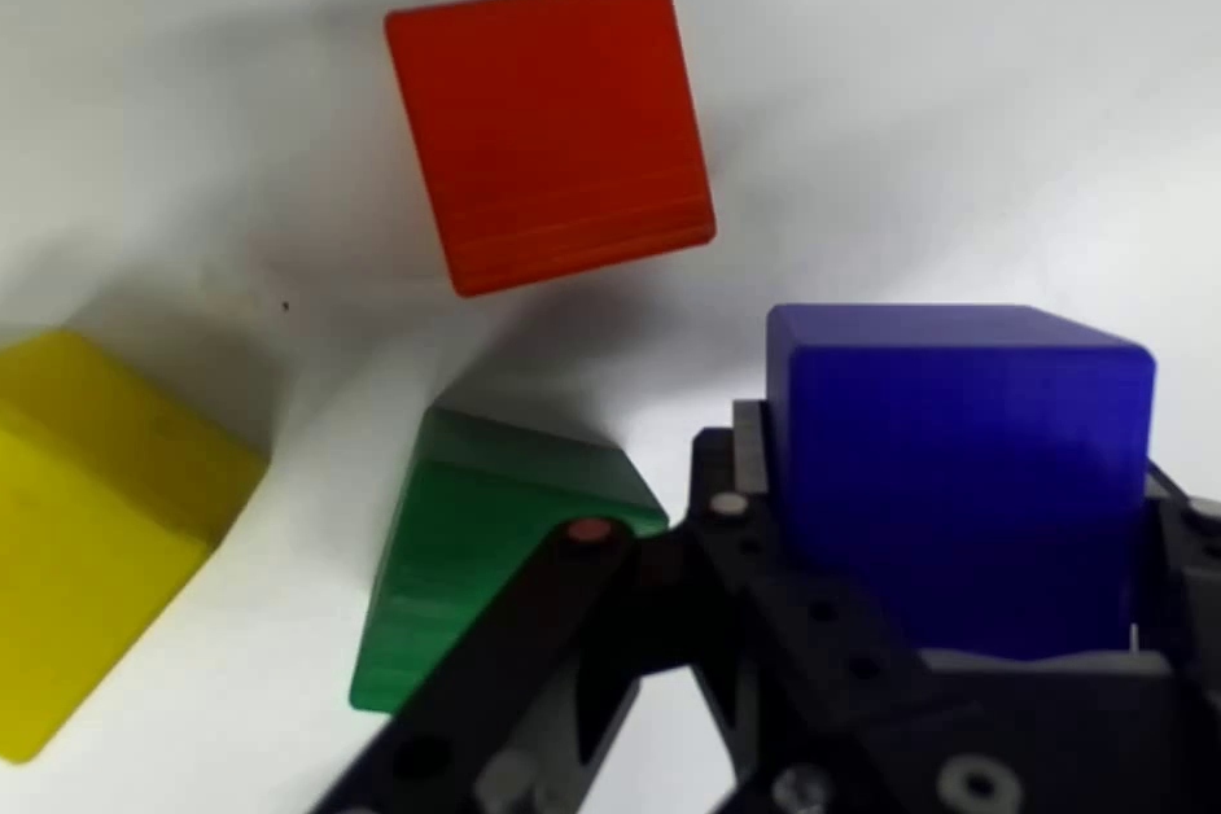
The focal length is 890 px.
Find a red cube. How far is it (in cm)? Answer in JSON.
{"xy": [541, 73], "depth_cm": 15.5}
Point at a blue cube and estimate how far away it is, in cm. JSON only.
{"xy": [955, 410], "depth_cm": 12.1}
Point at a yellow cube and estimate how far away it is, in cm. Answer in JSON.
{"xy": [86, 485], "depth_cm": 14.4}
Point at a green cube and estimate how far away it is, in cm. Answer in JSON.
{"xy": [500, 481], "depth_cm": 16.5}
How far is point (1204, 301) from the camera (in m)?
0.27
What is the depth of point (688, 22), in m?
0.21
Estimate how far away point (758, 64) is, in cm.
21.6
